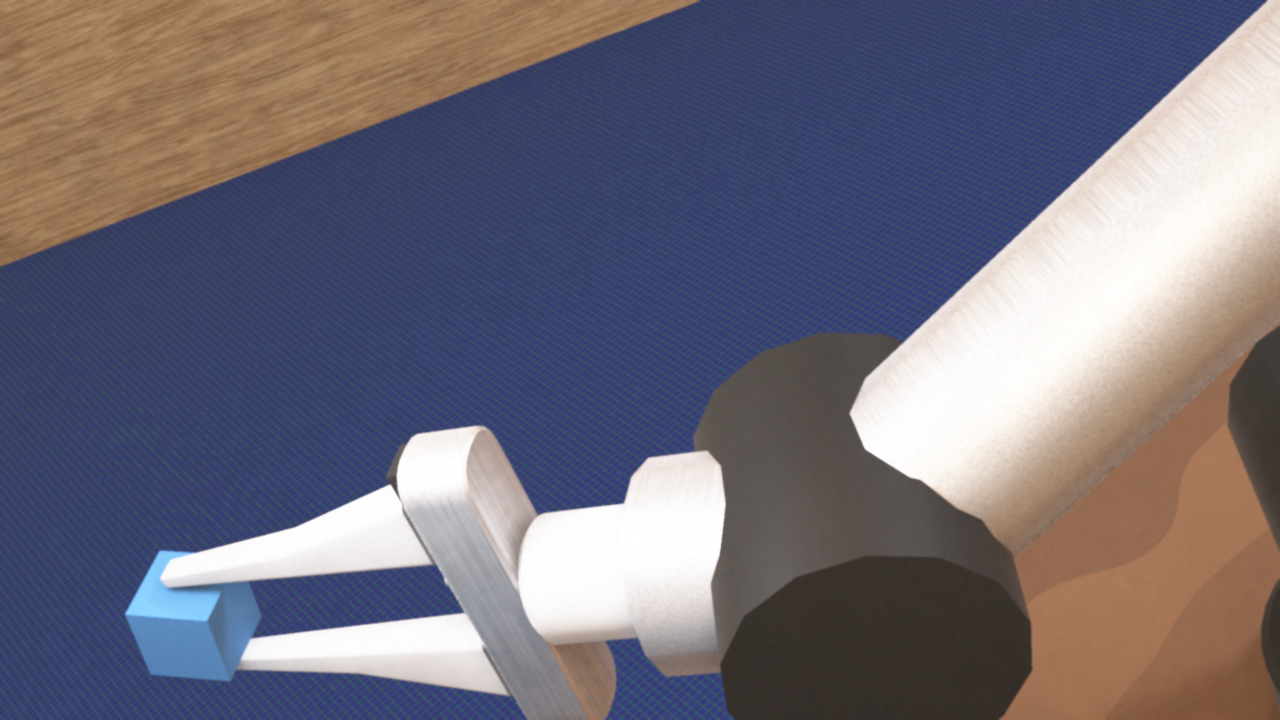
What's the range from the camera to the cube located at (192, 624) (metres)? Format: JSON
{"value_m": 0.81}
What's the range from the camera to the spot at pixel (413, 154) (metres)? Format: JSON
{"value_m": 2.92}
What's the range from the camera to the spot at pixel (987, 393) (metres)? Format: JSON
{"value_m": 0.68}
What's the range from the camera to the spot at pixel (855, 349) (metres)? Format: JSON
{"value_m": 0.73}
